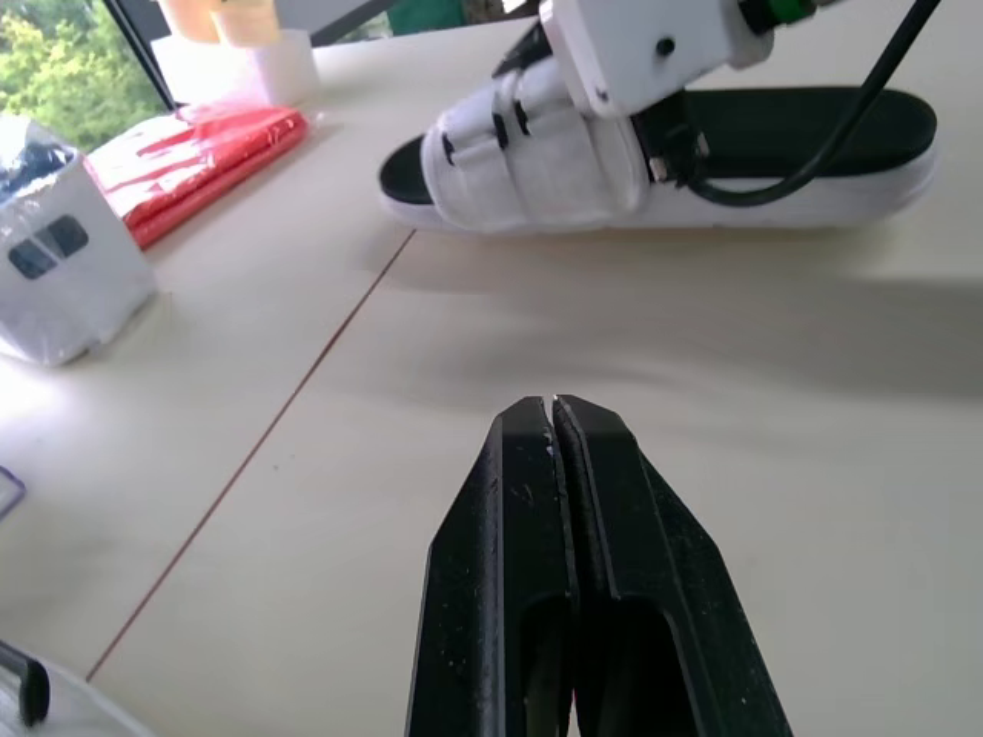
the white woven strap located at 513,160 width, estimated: 0.067 m
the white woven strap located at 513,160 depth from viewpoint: 0.255 m
